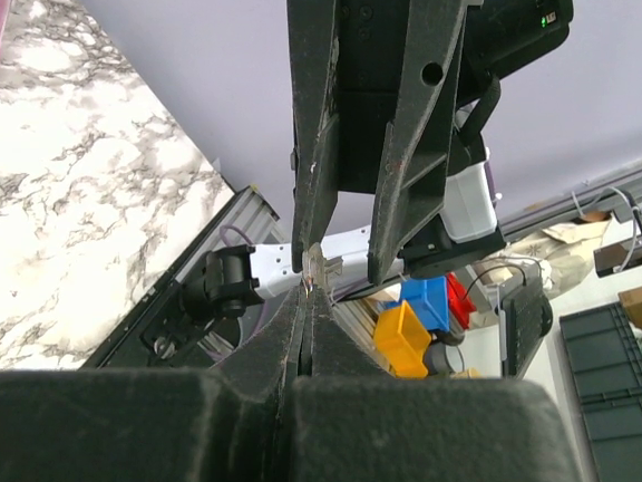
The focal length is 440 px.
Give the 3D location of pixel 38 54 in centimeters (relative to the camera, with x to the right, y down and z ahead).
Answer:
(-39.8, -26.3, 61.4)

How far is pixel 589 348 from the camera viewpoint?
2.412 metres

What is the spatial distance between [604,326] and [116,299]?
8.866 ft

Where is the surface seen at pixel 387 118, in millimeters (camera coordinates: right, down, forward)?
(31, -56, 201)

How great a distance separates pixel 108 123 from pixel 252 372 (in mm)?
698

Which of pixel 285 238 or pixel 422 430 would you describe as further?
pixel 285 238

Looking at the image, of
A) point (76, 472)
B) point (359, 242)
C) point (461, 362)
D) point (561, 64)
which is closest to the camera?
point (76, 472)

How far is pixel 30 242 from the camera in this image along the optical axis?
1.683 feet

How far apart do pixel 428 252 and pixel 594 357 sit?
7.739 ft

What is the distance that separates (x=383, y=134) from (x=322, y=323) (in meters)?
0.124

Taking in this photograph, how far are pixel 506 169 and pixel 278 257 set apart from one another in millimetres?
423

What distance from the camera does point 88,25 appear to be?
707mm

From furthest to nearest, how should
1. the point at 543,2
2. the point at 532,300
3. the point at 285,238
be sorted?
the point at 285,238 > the point at 532,300 > the point at 543,2

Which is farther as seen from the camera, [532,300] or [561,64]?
[532,300]

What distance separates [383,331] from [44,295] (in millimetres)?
742

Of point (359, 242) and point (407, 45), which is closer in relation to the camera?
point (407, 45)

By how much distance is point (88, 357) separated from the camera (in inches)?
20.40

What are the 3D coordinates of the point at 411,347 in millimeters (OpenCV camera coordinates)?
(232, 271, 1106)

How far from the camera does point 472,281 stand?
34.11 inches

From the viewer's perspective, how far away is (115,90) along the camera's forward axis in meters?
0.704

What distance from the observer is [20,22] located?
2.001 ft

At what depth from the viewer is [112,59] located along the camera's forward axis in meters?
0.722

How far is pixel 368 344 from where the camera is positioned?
3.383 ft
